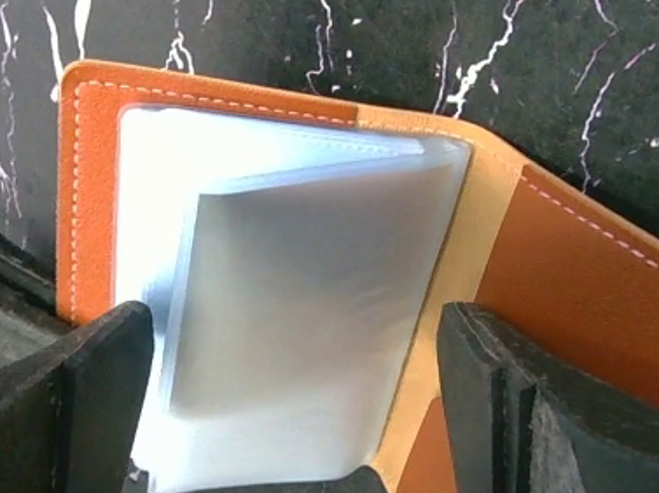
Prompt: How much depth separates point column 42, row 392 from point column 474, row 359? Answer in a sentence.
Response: Subtracting the depth of point column 42, row 392 from that of point column 474, row 359 gives 0.025 m.

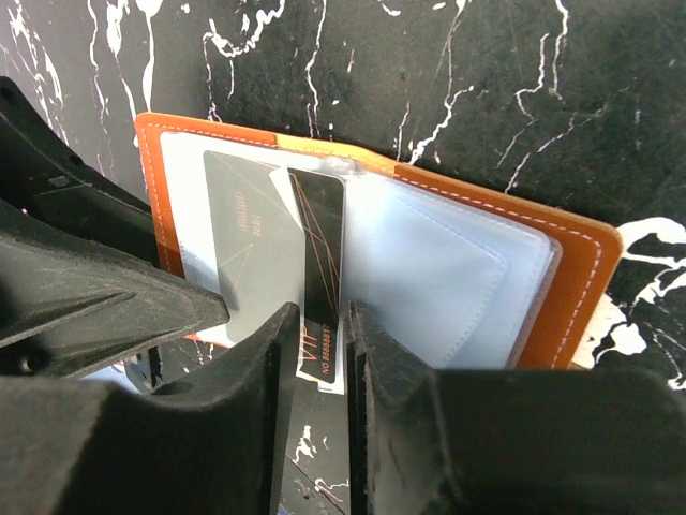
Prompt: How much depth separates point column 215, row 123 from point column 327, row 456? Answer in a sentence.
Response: Subtracting the depth of point column 215, row 123 from that of point column 327, row 456 gives 0.078 m.

